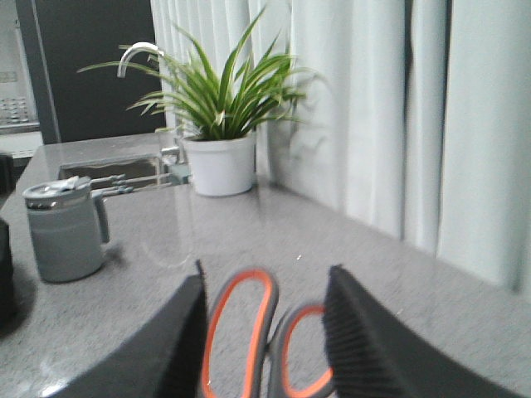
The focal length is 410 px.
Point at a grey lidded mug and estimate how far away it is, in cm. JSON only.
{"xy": [62, 233], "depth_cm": 56.0}
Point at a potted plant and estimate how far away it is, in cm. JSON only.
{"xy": [220, 162], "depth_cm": 92.7}
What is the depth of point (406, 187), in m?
0.656
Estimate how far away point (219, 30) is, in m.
1.239
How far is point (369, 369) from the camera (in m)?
0.075
